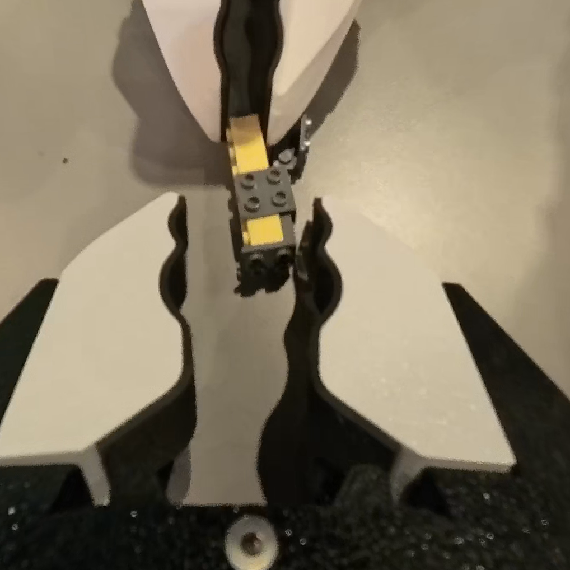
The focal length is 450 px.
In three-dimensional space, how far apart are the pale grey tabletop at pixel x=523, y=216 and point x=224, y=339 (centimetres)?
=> It comes to 10.5cm.
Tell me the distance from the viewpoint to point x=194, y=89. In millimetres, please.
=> Approximately 133mm.
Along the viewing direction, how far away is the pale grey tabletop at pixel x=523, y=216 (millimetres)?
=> About 153mm.
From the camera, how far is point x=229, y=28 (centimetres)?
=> 17.1cm, roughly.
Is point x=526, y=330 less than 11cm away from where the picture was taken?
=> No.
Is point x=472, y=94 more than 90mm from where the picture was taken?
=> Yes.
